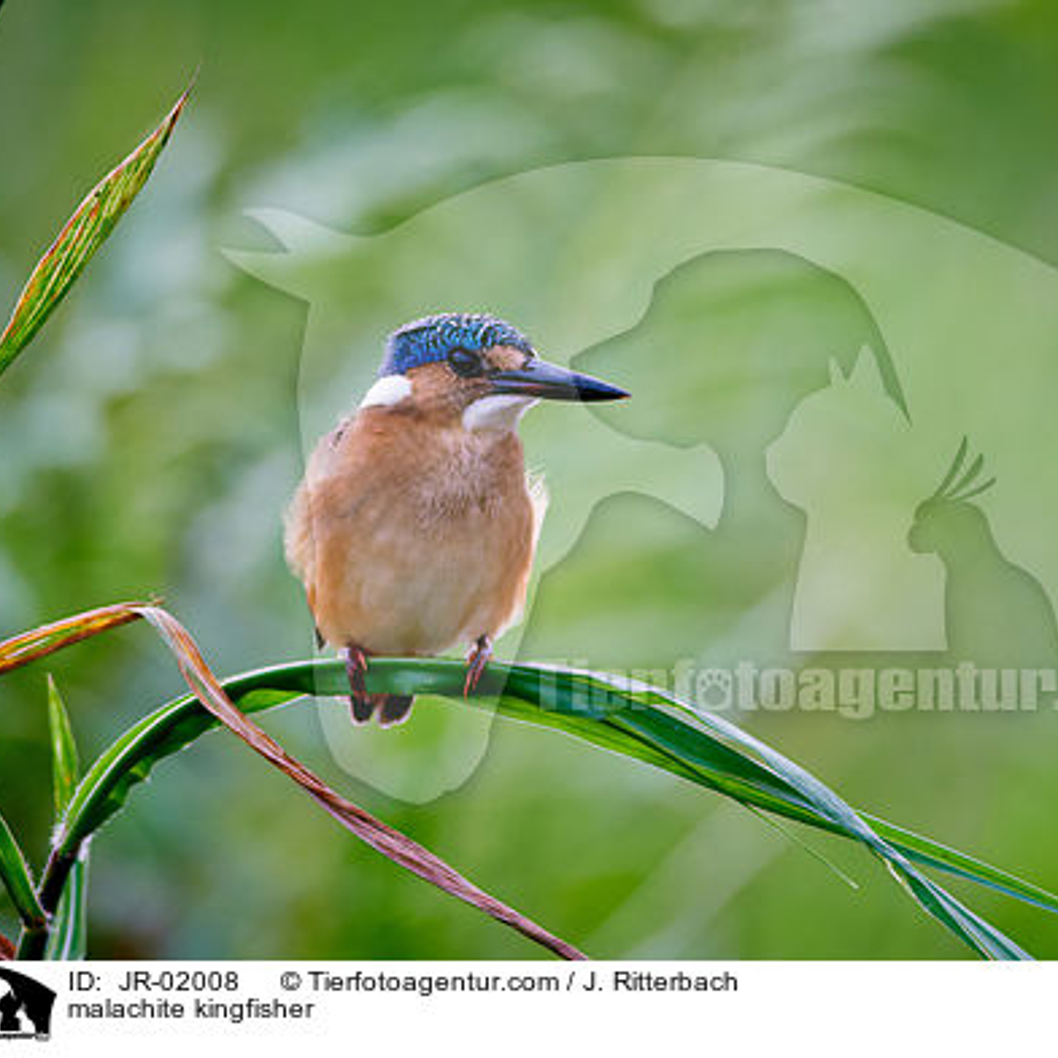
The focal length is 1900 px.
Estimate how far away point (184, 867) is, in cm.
48.6
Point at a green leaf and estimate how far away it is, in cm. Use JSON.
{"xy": [589, 724], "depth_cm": 35.2}
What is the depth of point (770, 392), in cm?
52.8
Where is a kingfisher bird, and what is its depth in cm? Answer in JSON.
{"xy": [425, 503], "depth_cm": 42.4}
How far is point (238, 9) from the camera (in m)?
0.515
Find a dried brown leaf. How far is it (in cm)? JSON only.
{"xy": [330, 797], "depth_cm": 32.6}
